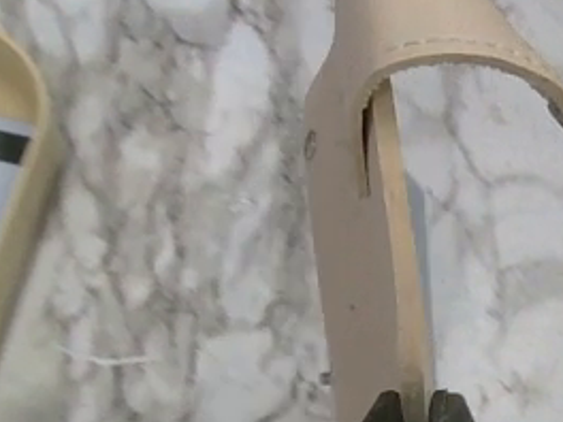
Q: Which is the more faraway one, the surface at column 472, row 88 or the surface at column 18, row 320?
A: surface at column 472, row 88
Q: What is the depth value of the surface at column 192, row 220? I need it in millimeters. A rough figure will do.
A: 393
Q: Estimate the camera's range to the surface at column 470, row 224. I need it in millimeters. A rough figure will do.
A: 406
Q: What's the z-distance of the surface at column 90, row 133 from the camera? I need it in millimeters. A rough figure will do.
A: 403
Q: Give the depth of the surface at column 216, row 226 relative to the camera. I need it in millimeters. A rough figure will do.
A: 393
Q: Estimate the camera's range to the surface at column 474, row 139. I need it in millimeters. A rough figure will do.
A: 422
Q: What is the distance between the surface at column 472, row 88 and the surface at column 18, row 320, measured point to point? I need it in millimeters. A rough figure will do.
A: 220
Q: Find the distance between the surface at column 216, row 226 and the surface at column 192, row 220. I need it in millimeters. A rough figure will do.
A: 10
